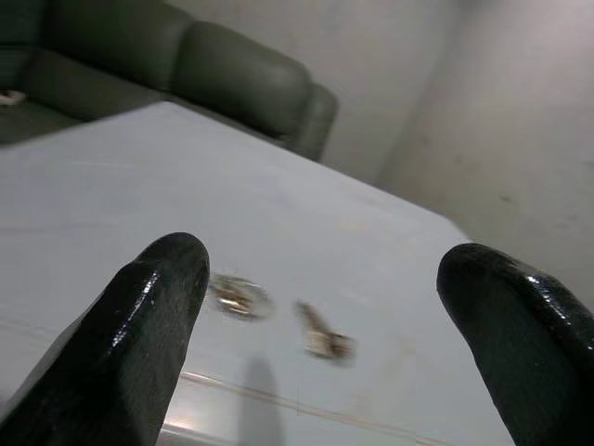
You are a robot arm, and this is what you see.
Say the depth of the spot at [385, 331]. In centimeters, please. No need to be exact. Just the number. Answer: 32
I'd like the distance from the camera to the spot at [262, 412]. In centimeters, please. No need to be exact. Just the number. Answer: 19
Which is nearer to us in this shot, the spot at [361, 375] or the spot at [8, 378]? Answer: spot at [8, 378]
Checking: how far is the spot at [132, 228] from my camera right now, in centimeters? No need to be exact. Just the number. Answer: 29
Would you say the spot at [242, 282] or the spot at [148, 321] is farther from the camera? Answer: spot at [242, 282]
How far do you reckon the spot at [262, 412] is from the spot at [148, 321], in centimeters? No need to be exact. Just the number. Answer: 15
